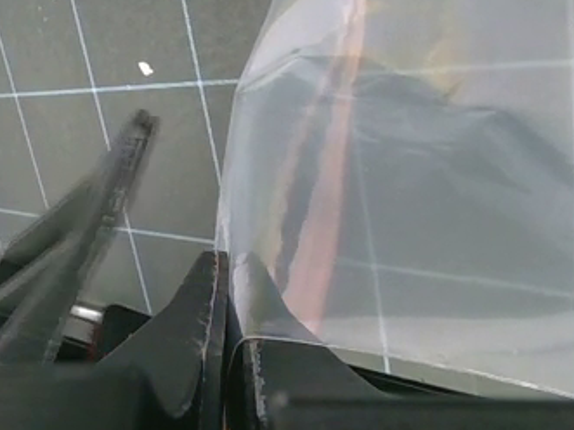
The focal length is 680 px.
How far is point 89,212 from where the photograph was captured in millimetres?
182

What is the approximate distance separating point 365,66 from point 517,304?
0.140m

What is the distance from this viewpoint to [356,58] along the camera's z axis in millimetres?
344

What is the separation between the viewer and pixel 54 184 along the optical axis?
54.7 centimetres

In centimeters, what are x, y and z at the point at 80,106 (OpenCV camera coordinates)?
(-15.2, -8.0, 48.8)

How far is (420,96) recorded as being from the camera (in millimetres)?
331

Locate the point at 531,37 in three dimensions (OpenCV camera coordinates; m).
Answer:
(0.103, -0.075, 0.290)

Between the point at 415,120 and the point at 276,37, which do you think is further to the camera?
the point at 276,37

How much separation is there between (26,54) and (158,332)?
0.467 m

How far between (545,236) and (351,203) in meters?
0.103

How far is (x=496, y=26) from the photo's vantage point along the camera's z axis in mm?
297

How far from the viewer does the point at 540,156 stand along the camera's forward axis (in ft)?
1.012

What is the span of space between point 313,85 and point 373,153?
0.161 ft

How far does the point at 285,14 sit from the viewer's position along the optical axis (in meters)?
0.357

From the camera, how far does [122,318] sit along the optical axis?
1.805 ft

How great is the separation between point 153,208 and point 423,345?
8.27 inches

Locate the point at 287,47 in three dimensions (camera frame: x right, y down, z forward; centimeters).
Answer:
(0.0, -9.1, 36.4)

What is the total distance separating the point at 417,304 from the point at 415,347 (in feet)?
0.095

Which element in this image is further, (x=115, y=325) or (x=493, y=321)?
(x=115, y=325)

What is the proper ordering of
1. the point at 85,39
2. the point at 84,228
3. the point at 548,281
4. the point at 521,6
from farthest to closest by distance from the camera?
the point at 85,39, the point at 548,281, the point at 521,6, the point at 84,228

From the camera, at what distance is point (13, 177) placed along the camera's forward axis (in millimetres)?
583

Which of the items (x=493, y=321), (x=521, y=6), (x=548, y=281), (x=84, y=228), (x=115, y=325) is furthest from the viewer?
(x=115, y=325)

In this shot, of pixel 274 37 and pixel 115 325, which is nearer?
pixel 274 37
